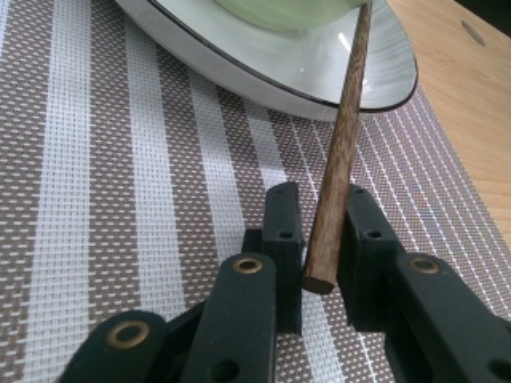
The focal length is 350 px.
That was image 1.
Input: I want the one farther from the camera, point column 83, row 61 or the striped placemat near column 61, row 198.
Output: point column 83, row 61
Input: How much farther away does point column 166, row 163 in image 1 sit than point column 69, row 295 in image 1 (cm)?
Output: 3.1cm
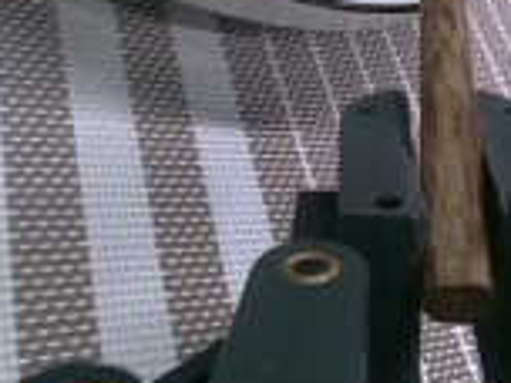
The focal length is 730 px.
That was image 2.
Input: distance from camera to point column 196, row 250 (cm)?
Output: 13.0cm
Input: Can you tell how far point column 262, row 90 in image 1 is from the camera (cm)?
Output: 11.2cm
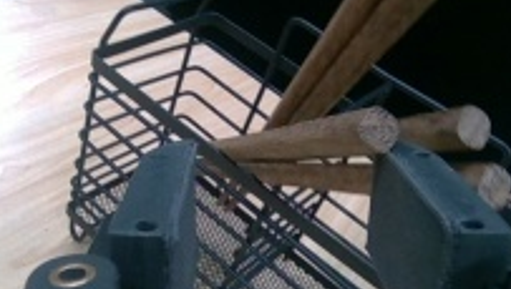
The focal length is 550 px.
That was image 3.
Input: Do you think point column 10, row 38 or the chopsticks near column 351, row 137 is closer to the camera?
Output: the chopsticks near column 351, row 137
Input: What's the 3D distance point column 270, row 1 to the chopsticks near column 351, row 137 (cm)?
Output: 132.1cm
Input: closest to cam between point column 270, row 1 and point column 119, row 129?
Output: point column 119, row 129
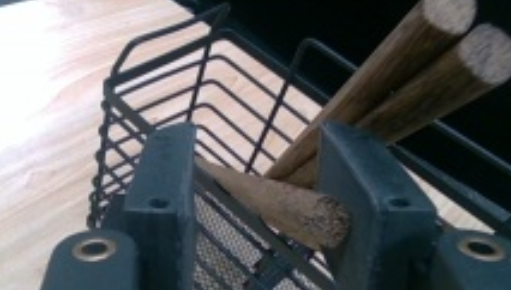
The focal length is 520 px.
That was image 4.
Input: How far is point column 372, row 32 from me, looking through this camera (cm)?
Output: 123.7cm
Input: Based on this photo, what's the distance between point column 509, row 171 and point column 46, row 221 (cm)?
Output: 24.0cm
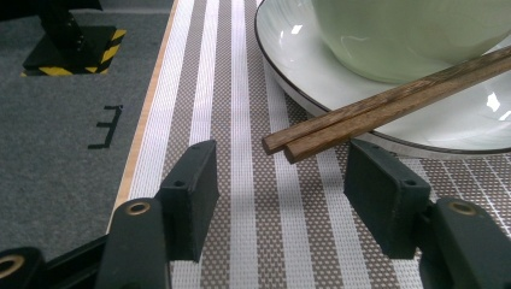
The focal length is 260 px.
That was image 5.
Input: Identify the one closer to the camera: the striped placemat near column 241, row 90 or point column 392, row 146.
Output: point column 392, row 146
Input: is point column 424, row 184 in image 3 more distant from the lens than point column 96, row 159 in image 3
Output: no
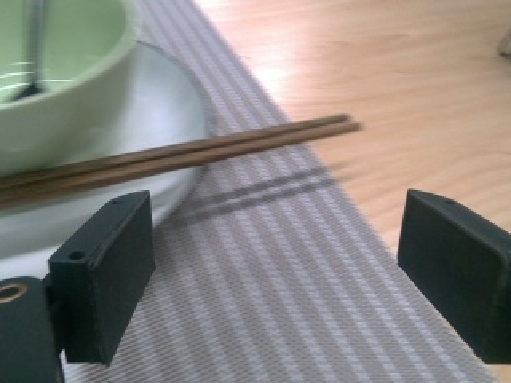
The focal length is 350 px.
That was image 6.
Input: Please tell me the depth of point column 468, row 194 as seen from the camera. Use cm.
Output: 22.0cm
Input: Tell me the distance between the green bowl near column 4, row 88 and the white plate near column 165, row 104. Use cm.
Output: 8.8cm
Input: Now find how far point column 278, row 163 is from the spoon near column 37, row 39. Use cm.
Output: 14.5cm
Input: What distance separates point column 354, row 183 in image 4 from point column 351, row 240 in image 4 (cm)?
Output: 0.9cm
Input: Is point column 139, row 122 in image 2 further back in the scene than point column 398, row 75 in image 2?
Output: no
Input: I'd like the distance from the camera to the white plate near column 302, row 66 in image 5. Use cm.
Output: 17.1cm
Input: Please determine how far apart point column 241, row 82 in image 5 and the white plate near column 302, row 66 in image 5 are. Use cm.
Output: 4.1cm
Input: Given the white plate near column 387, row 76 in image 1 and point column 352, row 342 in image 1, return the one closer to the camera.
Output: point column 352, row 342 in image 1
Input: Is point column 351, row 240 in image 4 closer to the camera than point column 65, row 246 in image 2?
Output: yes
